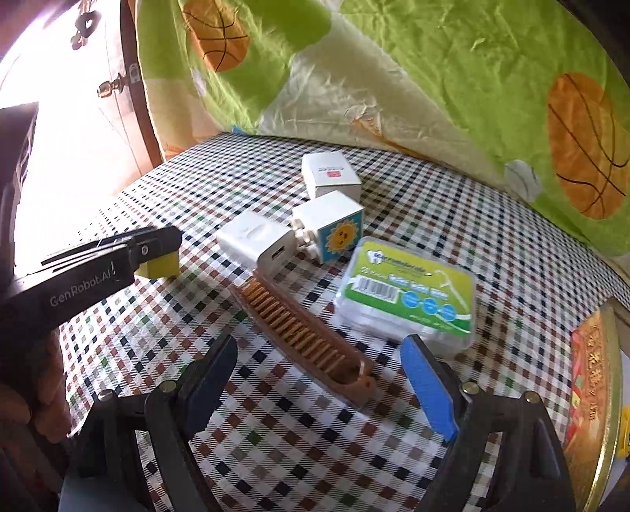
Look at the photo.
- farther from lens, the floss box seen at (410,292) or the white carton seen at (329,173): The white carton.
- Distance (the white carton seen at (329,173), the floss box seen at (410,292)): 13.2 centimetres.
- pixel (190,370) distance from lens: 7.6 centimetres.
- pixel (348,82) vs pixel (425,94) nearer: Pixel (425,94).
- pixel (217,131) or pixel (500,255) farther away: Pixel (217,131).
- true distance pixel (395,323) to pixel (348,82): 27.9 centimetres.
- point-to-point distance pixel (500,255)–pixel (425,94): 18.8 centimetres.
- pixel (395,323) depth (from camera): 11.1 centimetres.
